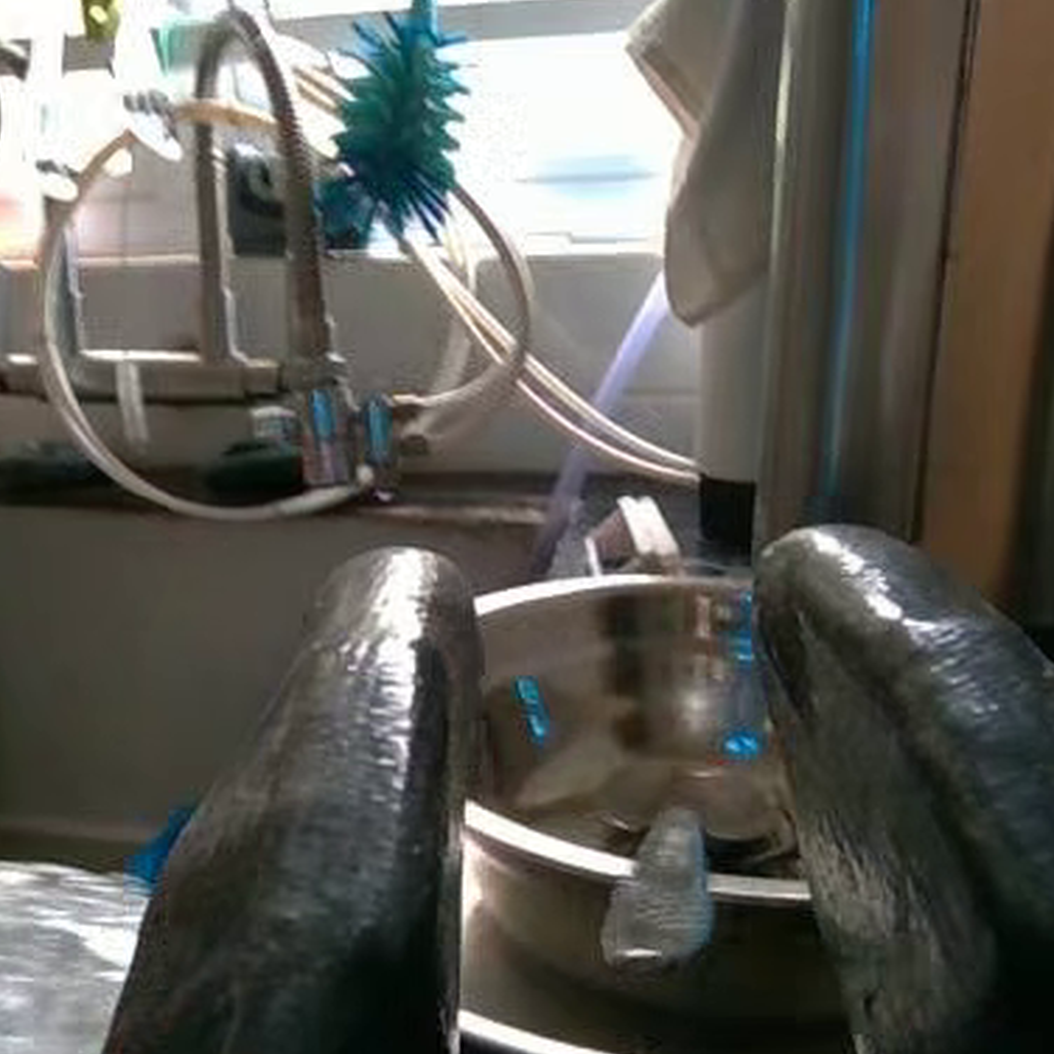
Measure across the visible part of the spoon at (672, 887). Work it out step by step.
True size ~ 1.4 cm
Endpoints: (615, 887), (710, 887)
Size in the image = 710 - 615 = 95 px
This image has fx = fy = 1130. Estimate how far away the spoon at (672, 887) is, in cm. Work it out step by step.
Depth = focal length * true size / size in the image = 1130 * 1.4 / 95 = 16.7 cm
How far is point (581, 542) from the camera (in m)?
0.516
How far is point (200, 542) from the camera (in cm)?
65.0
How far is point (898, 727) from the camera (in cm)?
6.9
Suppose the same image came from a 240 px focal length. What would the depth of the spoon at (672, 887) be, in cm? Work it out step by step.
Depth = focal length * true size / size in the image = 240 * 1.4 / 95 = 3.5 cm
